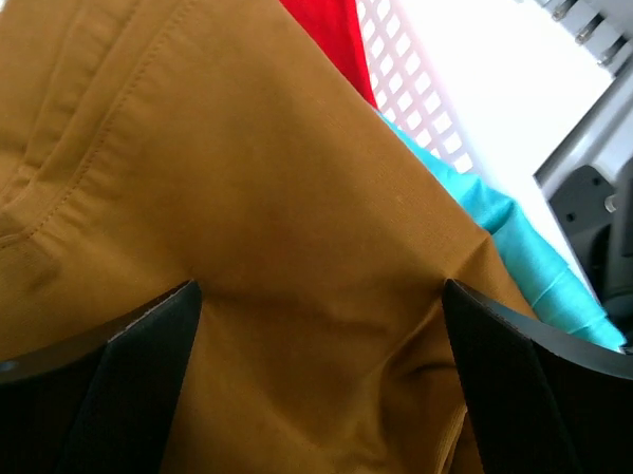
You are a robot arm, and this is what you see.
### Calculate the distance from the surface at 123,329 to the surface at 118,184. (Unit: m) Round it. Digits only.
0.05

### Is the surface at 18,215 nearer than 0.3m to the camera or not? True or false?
True.

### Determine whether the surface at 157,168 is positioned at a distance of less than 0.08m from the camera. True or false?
False.

